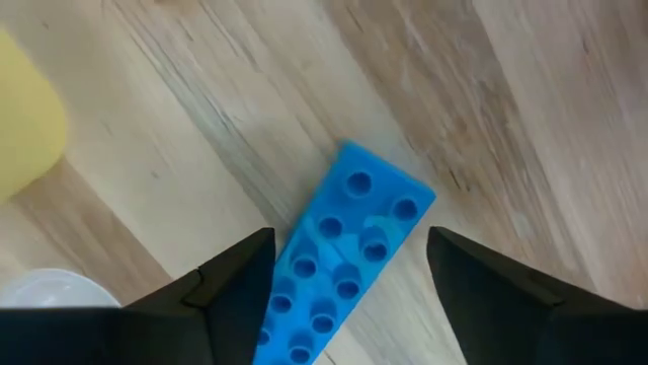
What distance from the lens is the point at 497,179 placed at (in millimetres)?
107

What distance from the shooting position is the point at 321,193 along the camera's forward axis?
10.2cm

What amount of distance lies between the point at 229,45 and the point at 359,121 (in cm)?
4.4

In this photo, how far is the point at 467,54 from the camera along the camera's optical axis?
0.094 metres

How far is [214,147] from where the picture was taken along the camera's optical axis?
10.3 cm

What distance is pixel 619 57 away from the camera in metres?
0.095

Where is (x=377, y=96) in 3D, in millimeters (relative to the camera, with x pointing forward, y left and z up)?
(98, -15, 27)

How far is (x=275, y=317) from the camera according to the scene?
11.0cm

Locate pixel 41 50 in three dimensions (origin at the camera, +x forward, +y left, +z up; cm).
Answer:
(9.4, 8.2, 3.9)

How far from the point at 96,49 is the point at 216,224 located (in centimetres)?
6.3

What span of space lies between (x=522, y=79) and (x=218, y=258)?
0.100 m

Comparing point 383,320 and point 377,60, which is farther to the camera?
point 383,320

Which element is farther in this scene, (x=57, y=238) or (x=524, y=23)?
(x=57, y=238)

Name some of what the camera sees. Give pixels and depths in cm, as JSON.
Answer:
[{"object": "flat blue brick", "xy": [344, 269], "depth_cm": 10.6}]

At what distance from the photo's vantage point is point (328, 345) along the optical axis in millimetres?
128

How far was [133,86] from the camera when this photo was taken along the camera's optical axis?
0.097 m

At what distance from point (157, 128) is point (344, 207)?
0.206ft
